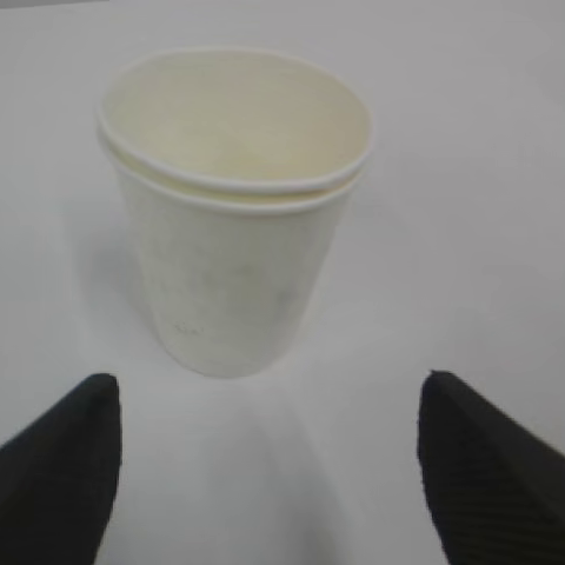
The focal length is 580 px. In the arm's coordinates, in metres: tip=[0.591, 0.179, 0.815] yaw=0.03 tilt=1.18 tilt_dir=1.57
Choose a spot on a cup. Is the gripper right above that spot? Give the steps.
Cup: at (238, 147)
Where the gripper would land: (248, 536)
Gap right in the image ≈ -0.011 m
Gap up in the image ≈ 0.102 m
Image right, in the arm's axes = (cos(yaw), sin(yaw)) = (cos(0.03), sin(0.03)) = (1.000, 0.030)
Image up, in the arm's axes = (-sin(yaw), cos(yaw)) = (-0.030, 1.000)
Move = gap right · image right + gap up · image up = -0.011 · (1.000, 0.030) + 0.102 · (-0.030, 1.000) = (-0.014, 0.102) m
New position = tip + move = (0.591, 0.179) + (-0.014, 0.102) = (0.577, 0.281) m
Distance to move = √((-0.014)² + 0.102²) = 0.103 m
Lined up (within 0.02 m)? 0.103 ≥ 0.02, so no
